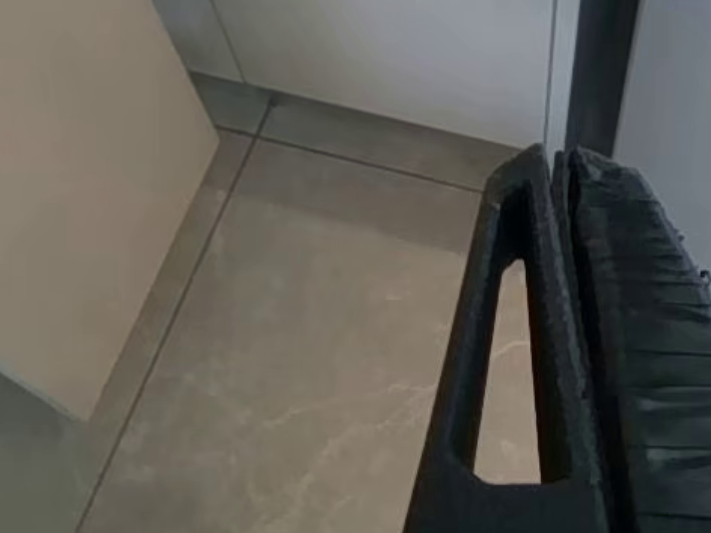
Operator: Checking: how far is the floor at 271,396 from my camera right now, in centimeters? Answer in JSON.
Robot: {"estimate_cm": 91.2}
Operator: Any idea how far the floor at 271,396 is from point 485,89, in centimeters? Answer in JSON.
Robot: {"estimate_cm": 33.8}
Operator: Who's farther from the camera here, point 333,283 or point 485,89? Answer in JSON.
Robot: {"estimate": "point 333,283"}
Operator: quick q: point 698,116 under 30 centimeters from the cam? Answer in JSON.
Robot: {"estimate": false}
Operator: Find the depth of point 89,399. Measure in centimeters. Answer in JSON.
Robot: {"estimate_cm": 88.1}
